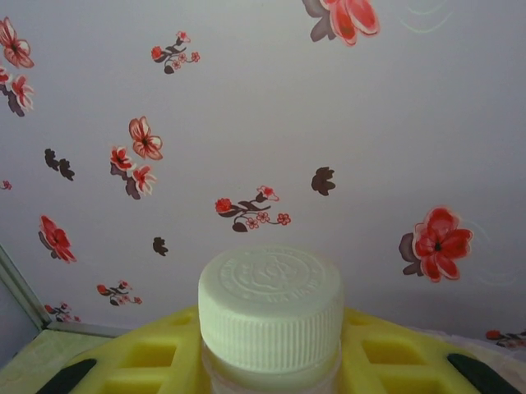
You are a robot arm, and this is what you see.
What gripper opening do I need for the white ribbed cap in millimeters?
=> 30
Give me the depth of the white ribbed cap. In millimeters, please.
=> 63
